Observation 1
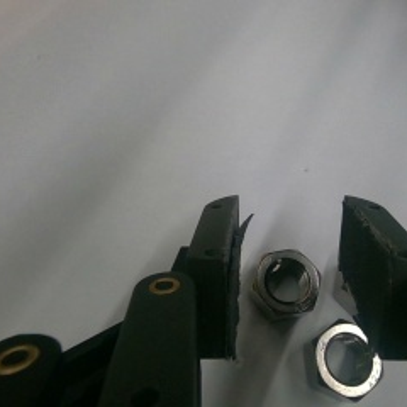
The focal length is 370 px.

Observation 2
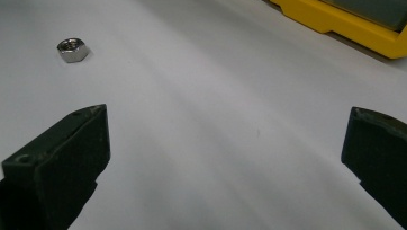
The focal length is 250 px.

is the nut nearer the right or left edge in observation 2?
Left.
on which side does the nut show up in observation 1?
Right.
